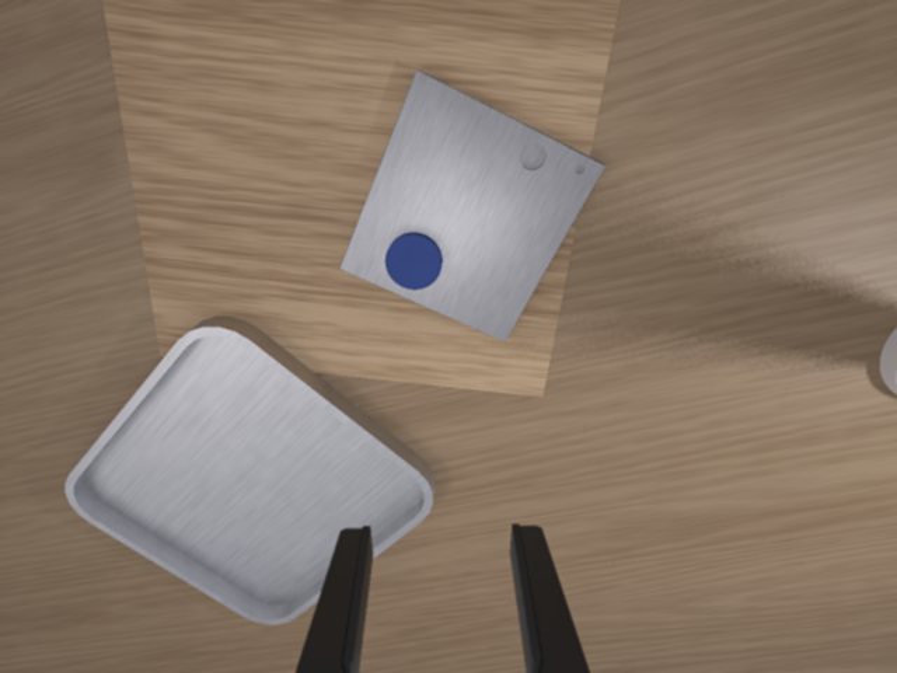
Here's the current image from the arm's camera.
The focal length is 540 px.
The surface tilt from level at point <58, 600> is 0°.
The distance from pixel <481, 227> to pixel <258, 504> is 33.8 cm.
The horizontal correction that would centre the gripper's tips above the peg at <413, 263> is 4.4 cm.
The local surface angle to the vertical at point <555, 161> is 90°.
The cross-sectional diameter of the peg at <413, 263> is 4.1 cm.
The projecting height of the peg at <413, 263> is 0.8 cm.
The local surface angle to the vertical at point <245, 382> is 90°.
